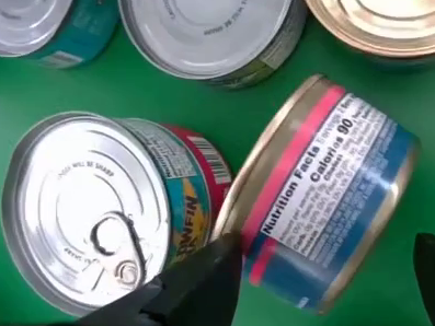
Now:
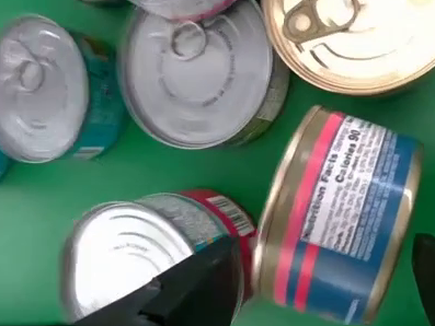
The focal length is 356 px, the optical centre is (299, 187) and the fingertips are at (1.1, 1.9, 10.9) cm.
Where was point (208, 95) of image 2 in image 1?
[213, 23]
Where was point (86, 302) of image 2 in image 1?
[32, 224]
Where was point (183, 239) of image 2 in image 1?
[155, 170]
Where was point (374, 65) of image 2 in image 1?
[397, 26]
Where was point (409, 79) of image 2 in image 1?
[431, 50]
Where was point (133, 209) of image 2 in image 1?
[106, 126]
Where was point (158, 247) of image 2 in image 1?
[126, 174]
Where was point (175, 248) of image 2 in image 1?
[145, 179]
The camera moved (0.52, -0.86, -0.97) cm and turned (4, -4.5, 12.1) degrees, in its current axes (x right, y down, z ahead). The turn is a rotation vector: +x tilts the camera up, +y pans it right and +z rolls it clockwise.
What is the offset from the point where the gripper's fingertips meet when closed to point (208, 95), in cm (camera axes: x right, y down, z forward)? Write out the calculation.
Match in image 1: (213, 23)
Lens distortion: small
Without the rotation = (213, 23) rotated by (-4, 4.5, -12.1) degrees = (216, 72)
Parallax in y = 72 - 95 = -23 px
Pixels from centre = 72 - 187 = -115 px
Depth = (focal length * move down - pixels from centre * move ahead) / parallax = (356 * (-0.86) - (-115) * (-0.97)) / (-23) = (-306.16 - 111.55) / (-23) = -417.71 / (-23) = 18.2 cm
Right of the camera = (x - centre x) * depth / focal length = (208 - 299) * 18.2 / 356 = -4.7 cm
Down from the camera = (y - centre y) * depth / focal length = (95 - 187) * 18.2 / 356 = -4.7 cm
From the fingertips = (right, down, depth) - fingertips = (-4.7, -4.7, 18.2) - (1.1, 1.9, 10.9) = (-5.8, -6.6, 7.3) cm
Would the fingertips close on that exact spot? no
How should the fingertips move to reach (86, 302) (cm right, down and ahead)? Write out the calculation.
Match in image 1: (32, 224)
Lens distortion: small
Without the rotation = (32, 224) rotated by (-4, 4.5, -12.1) degrees = (85, 297)
Parallax in y = 297 - 302 = -5 px, too small to triangulate
Estimated depth ≈ 17.1 cm
Right of the camera ≈ -10.4 cm
Down from the camera ≈ 5.6 cm
From the fingertips = (right, down, depth) - fingertips = (-10.4, 5.6, 17.1) - (1.1, 1.9, 10.9) = (-11.5, 3.7, 6.2) cm
Would the fingertips close on that exact spot? no
